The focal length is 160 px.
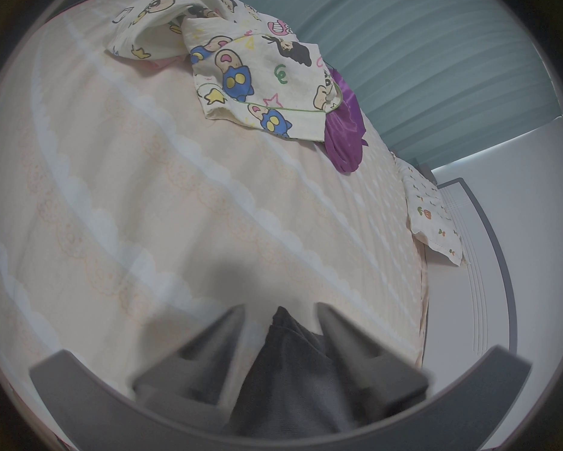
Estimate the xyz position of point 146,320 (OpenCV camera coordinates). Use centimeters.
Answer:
(-7.2, 5.1, 5.8)

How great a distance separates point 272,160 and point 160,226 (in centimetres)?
11.3

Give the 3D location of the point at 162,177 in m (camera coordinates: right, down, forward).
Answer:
(-0.076, -0.031, 0.082)

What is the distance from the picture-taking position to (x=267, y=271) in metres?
0.113

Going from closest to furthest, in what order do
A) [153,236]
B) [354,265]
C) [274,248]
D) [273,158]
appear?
[153,236] < [274,248] < [273,158] < [354,265]

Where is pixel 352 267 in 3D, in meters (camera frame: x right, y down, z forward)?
(0.090, 0.053, 0.185)

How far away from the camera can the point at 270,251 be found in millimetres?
119

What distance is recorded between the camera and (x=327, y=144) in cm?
20.7

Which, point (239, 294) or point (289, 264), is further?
point (289, 264)

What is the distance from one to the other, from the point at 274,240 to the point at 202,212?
58 millimetres

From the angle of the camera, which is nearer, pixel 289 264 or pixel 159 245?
pixel 159 245

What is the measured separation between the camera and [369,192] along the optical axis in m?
0.301

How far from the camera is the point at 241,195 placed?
0.379 ft

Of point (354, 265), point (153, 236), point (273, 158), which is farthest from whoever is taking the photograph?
point (354, 265)

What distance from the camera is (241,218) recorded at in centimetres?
11.1

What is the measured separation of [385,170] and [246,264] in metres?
0.659

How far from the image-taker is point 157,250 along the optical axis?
72 millimetres

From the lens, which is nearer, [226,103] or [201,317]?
[201,317]

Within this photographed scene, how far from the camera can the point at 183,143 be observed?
9.5 centimetres

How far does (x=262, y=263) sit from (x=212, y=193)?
2.40 inches

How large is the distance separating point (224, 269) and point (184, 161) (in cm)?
7.9

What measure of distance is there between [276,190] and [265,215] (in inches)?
1.13

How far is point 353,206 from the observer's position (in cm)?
23.0
